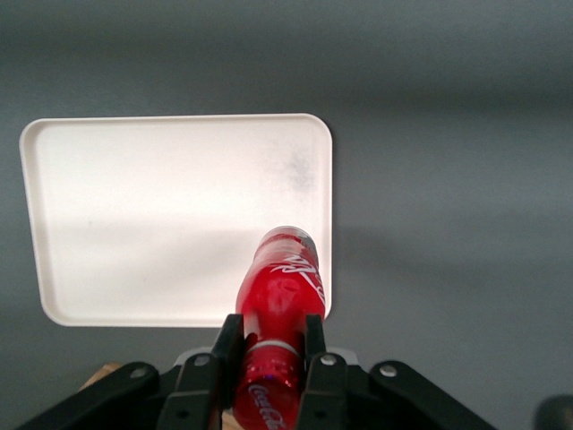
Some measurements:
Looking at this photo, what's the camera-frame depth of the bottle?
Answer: 171 mm
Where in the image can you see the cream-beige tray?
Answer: x=161, y=197
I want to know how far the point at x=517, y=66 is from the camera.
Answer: 396 mm
